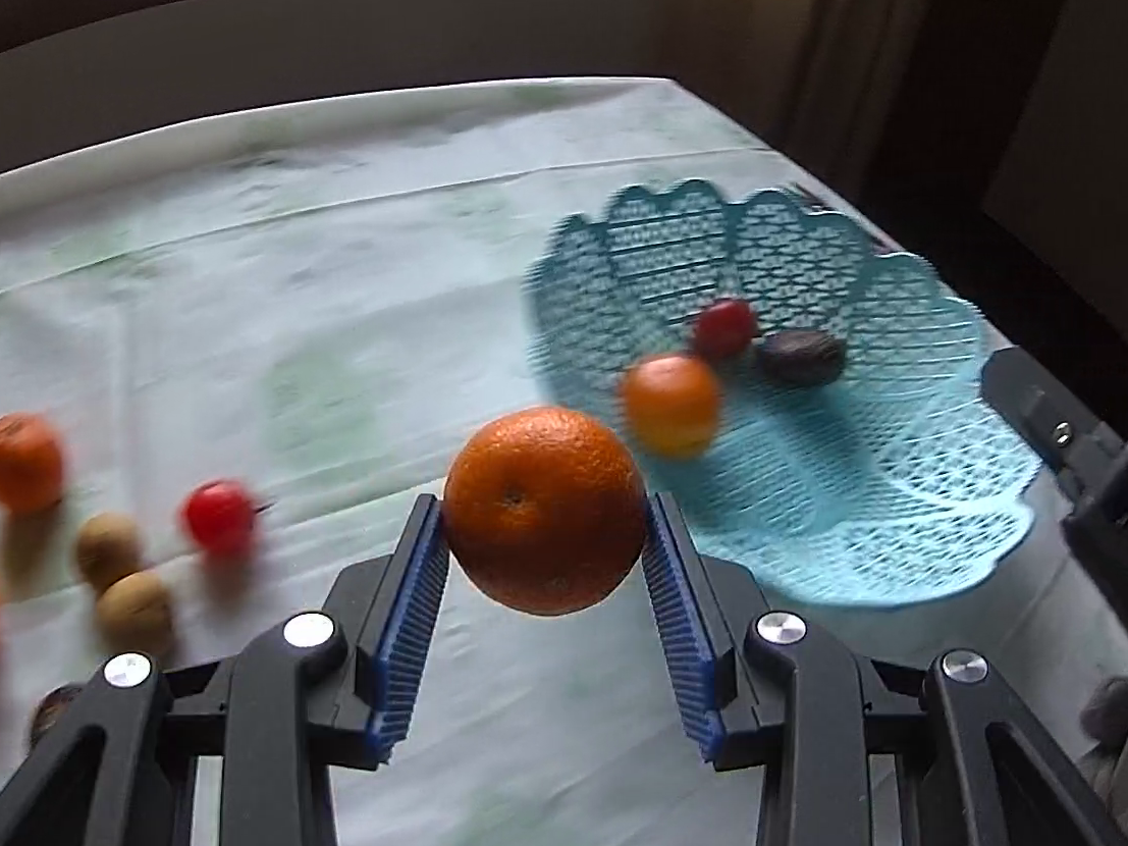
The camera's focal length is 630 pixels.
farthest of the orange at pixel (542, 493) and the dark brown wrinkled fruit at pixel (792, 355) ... The dark brown wrinkled fruit.
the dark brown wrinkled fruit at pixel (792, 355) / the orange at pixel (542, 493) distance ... 18.5 centimeters.
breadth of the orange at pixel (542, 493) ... 3.6 centimeters.
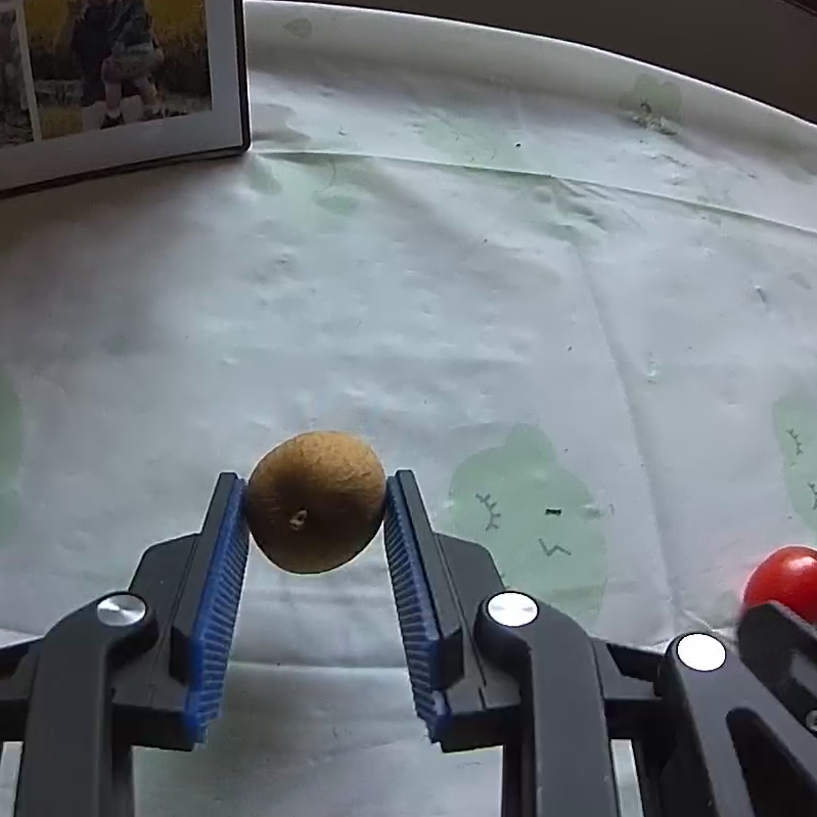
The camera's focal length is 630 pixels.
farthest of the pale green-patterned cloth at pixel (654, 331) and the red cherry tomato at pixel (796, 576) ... The pale green-patterned cloth.
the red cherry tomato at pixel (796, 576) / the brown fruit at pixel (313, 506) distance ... 12.8 centimeters.
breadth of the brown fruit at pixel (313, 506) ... 2.6 centimeters.
